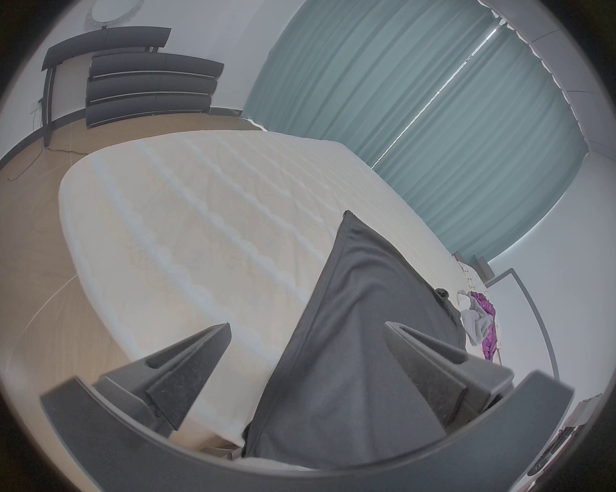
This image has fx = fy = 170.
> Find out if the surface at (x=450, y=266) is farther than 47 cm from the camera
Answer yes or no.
yes
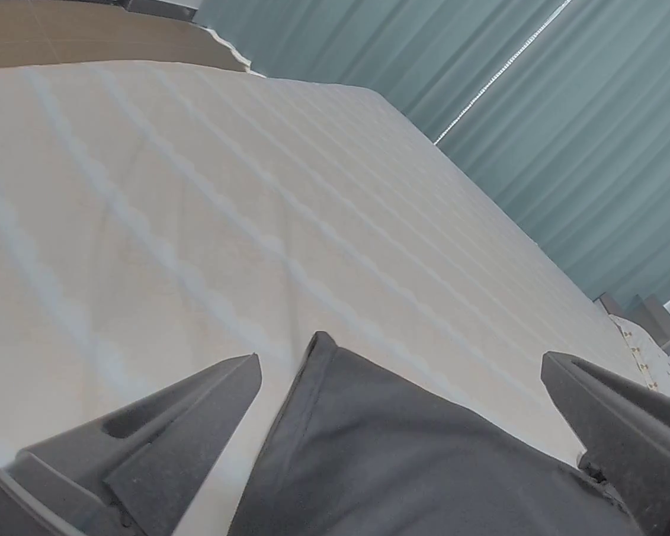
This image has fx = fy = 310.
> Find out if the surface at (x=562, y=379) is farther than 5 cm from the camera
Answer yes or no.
yes
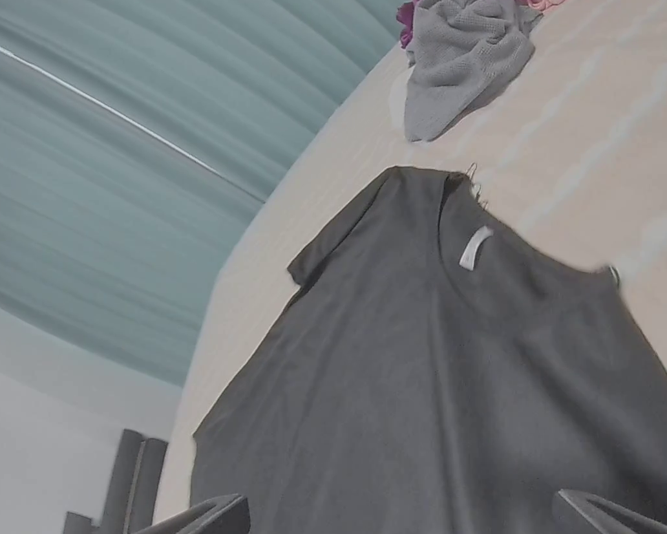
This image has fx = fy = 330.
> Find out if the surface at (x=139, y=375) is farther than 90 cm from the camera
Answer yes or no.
yes
